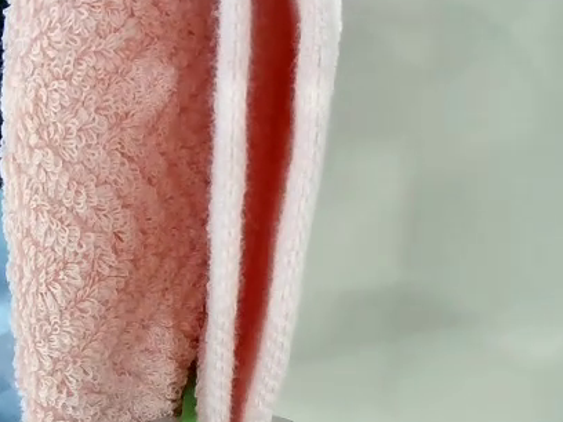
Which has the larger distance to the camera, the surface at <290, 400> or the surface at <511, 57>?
the surface at <290, 400>
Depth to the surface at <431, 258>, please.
~46.6 cm
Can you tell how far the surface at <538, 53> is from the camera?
~41.3 cm
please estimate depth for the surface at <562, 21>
~40.3 cm
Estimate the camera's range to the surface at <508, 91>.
~42.5 cm
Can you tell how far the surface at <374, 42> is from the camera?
~43.4 cm
